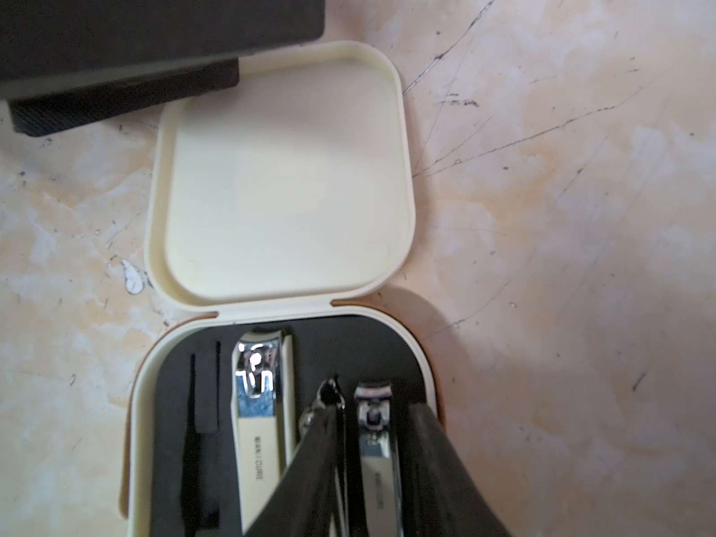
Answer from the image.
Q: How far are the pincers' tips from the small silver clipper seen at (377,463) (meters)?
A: Estimated at 0.012 m.
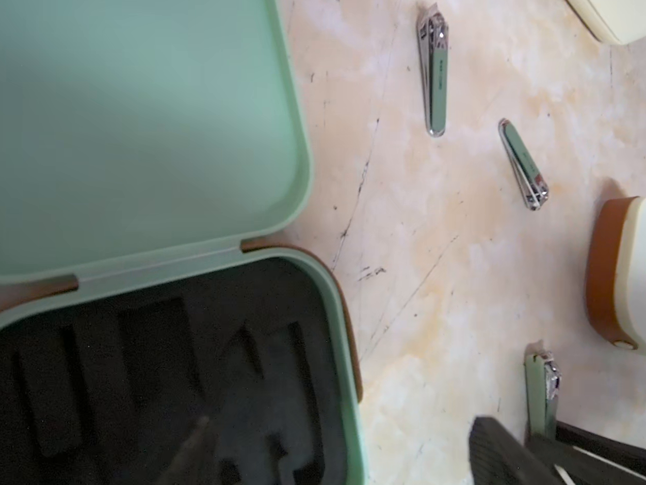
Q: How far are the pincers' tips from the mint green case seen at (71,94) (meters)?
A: Estimated at 0.118 m.
